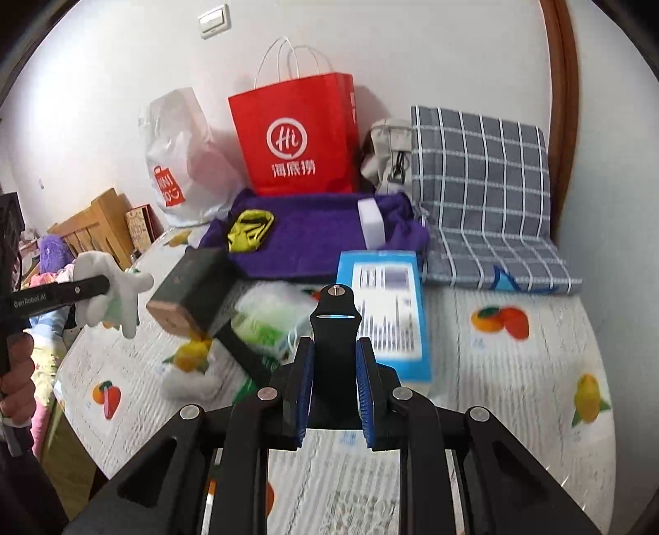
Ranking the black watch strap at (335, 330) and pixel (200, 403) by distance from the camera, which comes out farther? Of the black watch strap at (335, 330) and pixel (200, 403), the one with the larger depth is pixel (200, 403).
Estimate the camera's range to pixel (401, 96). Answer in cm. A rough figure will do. Pixel (401, 96) is at a depth of 44 centimetres.
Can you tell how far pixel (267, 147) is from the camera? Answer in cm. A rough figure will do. Pixel (267, 147) is at a depth of 47 centimetres.
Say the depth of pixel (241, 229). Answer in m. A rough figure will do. Looking through the camera, pixel (241, 229) is about 0.45 metres away.
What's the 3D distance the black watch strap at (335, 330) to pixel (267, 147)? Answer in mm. The 3D distance between the black watch strap at (335, 330) and pixel (267, 147) comes to 465 millimetres.
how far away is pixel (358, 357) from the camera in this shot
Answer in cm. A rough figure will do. Pixel (358, 357) appears at a camera distance of 10 centimetres.
